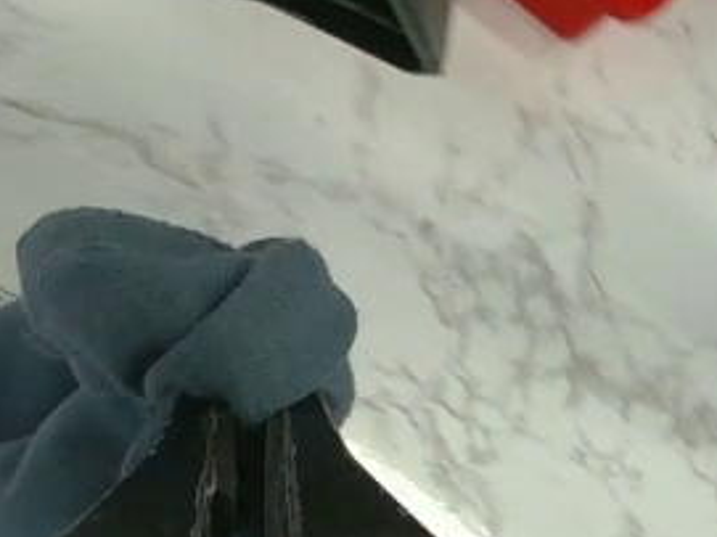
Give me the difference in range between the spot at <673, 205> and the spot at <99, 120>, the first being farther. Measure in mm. approximately 82 mm
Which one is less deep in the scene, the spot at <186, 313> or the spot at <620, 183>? the spot at <186, 313>
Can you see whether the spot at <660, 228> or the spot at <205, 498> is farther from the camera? the spot at <660, 228>
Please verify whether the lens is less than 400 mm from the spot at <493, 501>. nope
